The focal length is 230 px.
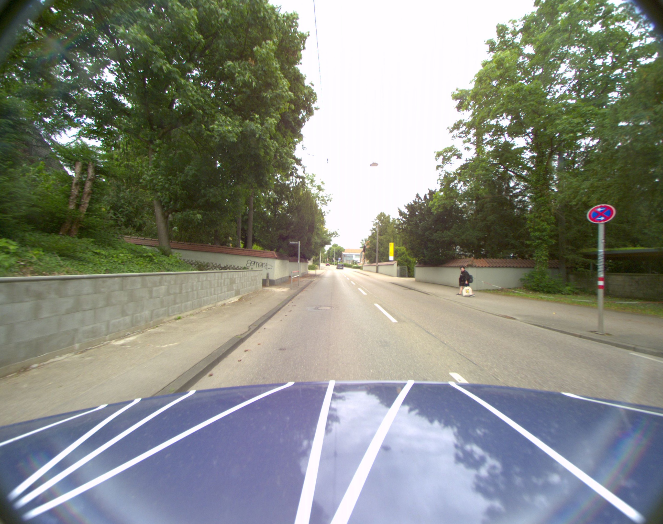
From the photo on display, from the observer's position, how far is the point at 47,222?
5.82 metres

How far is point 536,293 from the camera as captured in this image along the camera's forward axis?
13096 millimetres

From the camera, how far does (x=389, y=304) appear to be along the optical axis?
9548mm

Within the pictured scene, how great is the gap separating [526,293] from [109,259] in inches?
730

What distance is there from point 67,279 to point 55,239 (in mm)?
2132

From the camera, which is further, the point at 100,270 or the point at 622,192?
the point at 622,192

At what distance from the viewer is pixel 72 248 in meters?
5.42

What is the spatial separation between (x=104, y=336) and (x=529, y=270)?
1935 cm

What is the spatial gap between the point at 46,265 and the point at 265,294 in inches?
307

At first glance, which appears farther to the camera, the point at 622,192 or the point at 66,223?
the point at 622,192

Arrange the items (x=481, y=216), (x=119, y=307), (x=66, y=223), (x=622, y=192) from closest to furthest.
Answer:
(x=119, y=307) < (x=66, y=223) < (x=622, y=192) < (x=481, y=216)

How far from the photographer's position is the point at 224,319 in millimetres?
6729

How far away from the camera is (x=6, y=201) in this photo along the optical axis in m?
4.46

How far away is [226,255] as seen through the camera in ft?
48.2

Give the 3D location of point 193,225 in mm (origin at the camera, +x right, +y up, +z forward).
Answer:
(-5891, 1635, 9832)

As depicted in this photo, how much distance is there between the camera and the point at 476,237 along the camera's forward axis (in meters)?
15.5

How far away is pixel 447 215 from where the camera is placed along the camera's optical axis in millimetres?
15871

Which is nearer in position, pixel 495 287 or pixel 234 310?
pixel 234 310

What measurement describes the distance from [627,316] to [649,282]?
6.00 m

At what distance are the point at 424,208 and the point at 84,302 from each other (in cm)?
1845

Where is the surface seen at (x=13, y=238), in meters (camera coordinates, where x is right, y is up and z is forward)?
(-7.07, 0.59, 5.15)

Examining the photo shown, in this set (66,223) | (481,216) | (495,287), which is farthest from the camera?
(481,216)

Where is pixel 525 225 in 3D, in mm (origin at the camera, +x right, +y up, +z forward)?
(13450, 2725, 16244)
